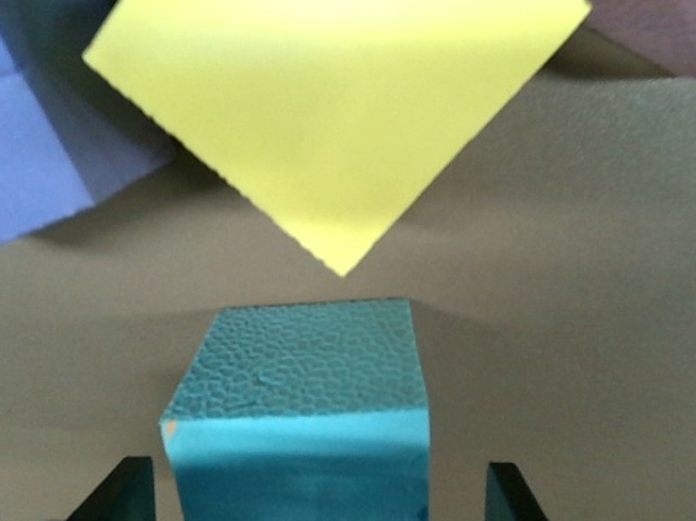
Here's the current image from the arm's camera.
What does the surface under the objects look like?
Plain and greyish-brown
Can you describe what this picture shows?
A blue block with a bumpy top sits near two dark gripper tips, with yellow, periwinkle and mauve objects further up on a greyish-brown surface.
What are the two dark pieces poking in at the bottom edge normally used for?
Gripping objects
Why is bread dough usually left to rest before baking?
Resting gives the yeast time to make gas so that the dough rises.
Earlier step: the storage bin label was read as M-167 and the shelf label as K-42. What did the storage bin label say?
The storage bin label said M-167.
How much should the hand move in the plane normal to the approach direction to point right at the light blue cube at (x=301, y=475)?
left 0.1 inches, up 0.8 inches
